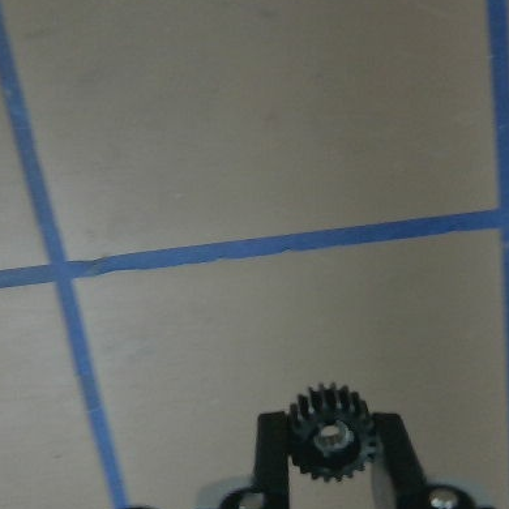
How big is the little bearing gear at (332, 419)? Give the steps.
True size: about 2.1 cm
Edges: (331, 385), (335, 479)
Size in the image = sqrt((335 - 331)^2 + (479 - 385)^2) = 94 px
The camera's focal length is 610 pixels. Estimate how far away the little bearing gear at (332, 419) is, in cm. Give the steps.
Depth = focal length * true size / size in the image = 610 * 2.1 / 94 = 13.6 cm
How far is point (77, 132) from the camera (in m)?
0.306
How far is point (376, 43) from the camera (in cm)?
29.3
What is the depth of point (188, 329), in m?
0.335
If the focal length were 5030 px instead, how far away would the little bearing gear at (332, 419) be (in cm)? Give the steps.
Depth = focal length * true size / size in the image = 5030 * 2.1 / 94 = 112.4 cm
